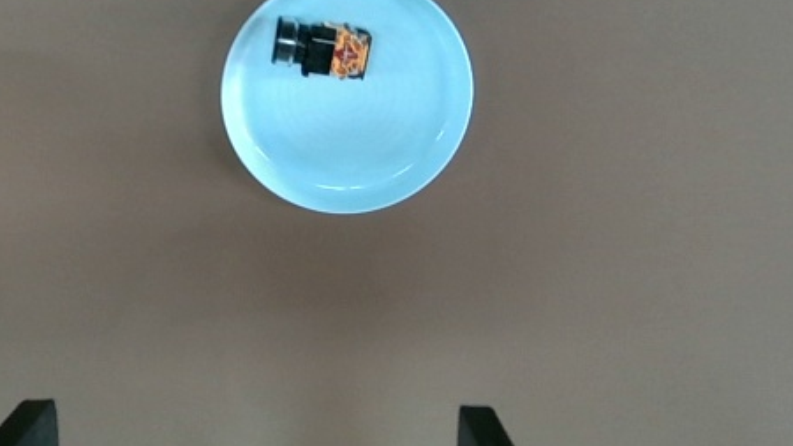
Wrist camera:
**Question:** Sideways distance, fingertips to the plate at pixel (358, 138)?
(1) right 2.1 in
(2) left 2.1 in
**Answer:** 1

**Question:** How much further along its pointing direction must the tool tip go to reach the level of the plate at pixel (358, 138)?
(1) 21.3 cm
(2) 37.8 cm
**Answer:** 2

